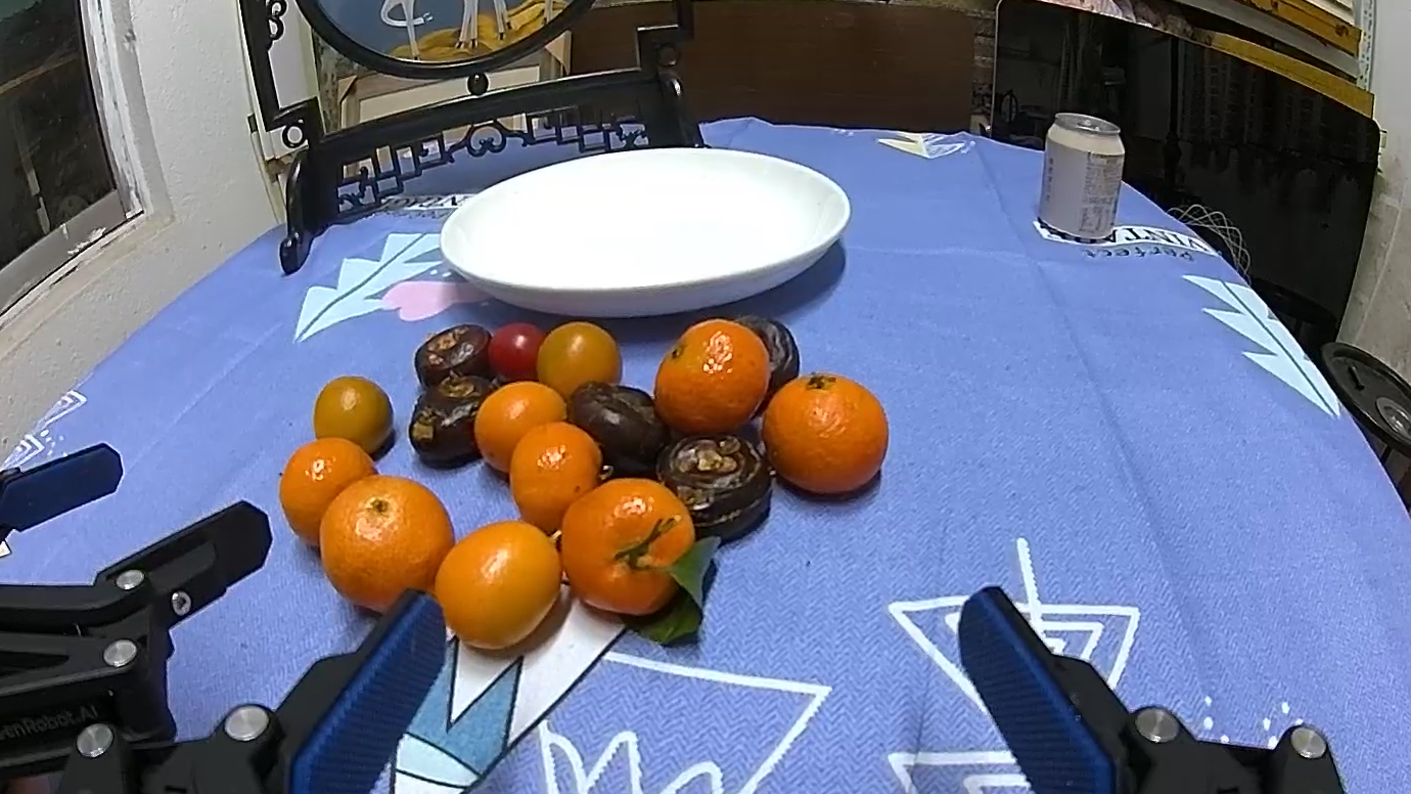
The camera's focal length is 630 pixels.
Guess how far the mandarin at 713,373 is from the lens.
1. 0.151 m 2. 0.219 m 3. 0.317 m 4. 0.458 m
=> 2. 0.219 m
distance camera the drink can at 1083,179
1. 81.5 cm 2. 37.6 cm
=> 2. 37.6 cm
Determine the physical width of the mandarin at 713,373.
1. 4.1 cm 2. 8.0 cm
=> 1. 4.1 cm
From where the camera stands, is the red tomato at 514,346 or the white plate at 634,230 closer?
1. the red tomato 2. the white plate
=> 1. the red tomato
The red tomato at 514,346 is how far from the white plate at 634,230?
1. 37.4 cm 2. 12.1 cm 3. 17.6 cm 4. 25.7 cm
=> 3. 17.6 cm
